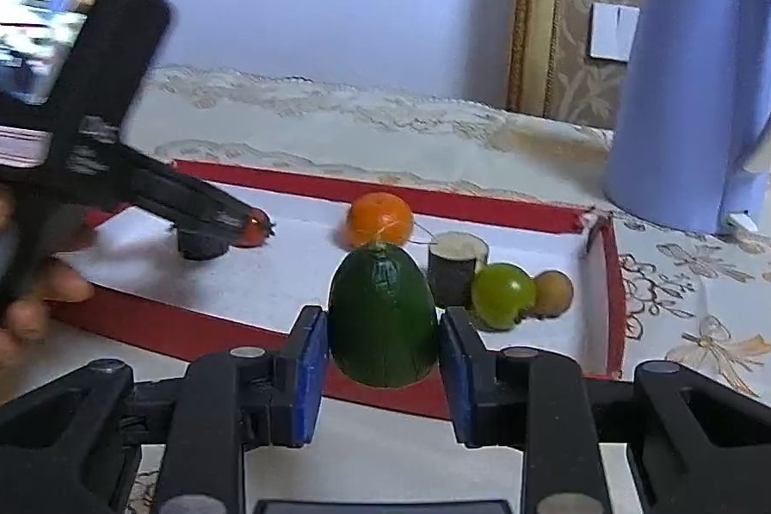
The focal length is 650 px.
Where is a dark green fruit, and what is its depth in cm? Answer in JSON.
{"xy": [382, 318], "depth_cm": 13.1}
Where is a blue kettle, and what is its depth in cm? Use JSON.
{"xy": [722, 77], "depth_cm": 44.8}
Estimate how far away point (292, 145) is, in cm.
64.5
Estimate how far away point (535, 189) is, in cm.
55.8
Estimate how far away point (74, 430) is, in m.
0.068
